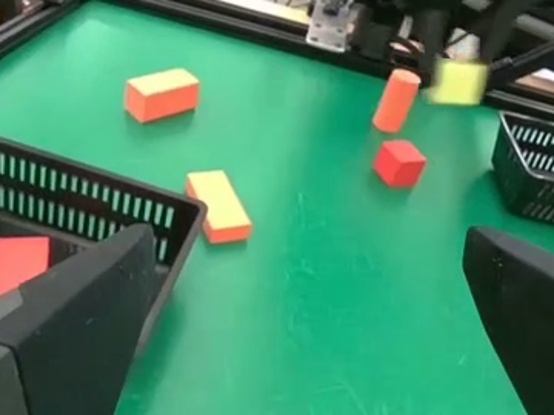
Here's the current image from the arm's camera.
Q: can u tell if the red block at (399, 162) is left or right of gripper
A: right
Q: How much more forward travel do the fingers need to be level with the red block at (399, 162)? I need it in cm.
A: 30.9
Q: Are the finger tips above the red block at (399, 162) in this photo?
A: no
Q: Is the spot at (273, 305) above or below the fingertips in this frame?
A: below
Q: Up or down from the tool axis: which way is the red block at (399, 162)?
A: down
